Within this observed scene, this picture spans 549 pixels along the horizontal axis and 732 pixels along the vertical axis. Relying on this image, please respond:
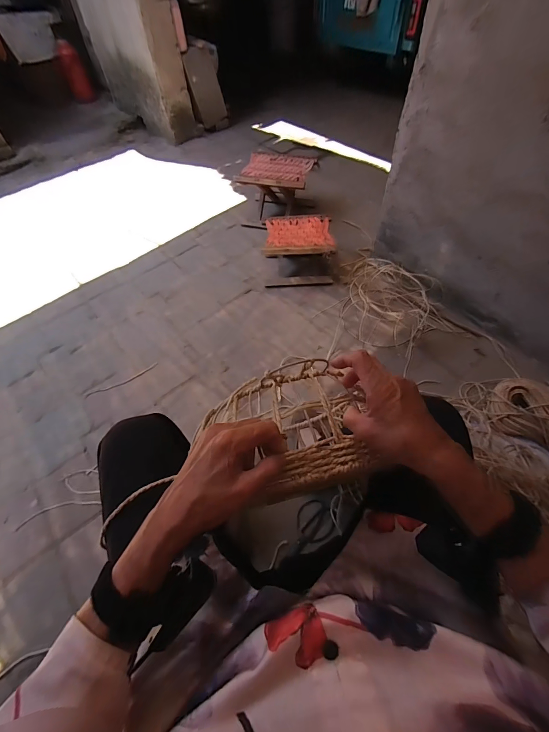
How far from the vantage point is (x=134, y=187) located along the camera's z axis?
6.563ft

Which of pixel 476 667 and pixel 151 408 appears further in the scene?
pixel 151 408

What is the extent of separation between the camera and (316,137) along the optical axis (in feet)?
7.553

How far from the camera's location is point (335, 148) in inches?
86.04

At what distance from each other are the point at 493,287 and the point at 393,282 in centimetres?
37.6

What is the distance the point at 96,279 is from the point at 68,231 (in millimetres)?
626

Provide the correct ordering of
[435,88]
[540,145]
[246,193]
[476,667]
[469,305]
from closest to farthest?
[476,667], [540,145], [435,88], [469,305], [246,193]

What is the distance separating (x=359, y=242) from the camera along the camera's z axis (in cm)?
161.4

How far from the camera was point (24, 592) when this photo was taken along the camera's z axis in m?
0.796

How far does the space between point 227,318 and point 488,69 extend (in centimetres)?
102.2

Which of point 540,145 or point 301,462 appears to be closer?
point 301,462

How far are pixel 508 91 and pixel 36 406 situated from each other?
5.362 feet

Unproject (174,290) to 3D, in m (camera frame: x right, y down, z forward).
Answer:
(-0.436, -0.330, 1.408)

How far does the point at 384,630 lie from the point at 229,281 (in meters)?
1.363

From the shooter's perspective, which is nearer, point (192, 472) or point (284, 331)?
point (192, 472)

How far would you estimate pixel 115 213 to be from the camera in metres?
1.864

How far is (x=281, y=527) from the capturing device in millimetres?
939

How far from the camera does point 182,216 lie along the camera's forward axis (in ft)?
5.916

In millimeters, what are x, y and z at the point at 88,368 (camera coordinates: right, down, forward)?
(-658, 10, 1138)

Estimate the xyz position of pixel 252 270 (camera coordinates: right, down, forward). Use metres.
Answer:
(-0.099, -0.433, 1.468)

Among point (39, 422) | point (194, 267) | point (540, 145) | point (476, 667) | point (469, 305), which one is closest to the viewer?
point (476, 667)

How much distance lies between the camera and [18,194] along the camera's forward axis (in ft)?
6.494

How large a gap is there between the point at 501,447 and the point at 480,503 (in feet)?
2.836
